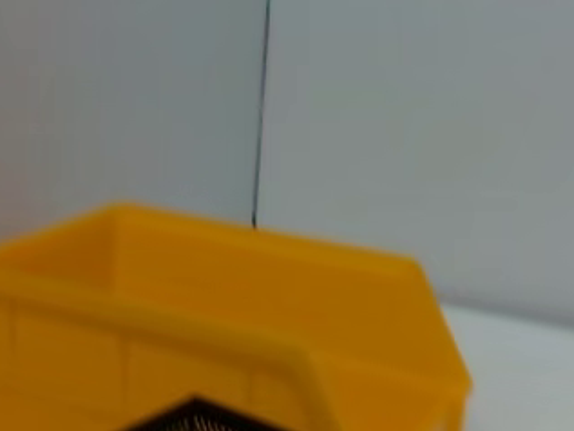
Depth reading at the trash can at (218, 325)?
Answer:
46.7cm.
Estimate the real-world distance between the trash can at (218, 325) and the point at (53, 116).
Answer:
22.8cm.
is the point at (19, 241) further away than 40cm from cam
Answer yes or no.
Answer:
Yes.
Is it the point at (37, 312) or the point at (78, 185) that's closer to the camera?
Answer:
The point at (37, 312).
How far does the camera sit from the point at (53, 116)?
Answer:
63.9cm.
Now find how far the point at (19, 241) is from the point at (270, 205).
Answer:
38.3cm.
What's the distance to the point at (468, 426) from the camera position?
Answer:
68.7cm.
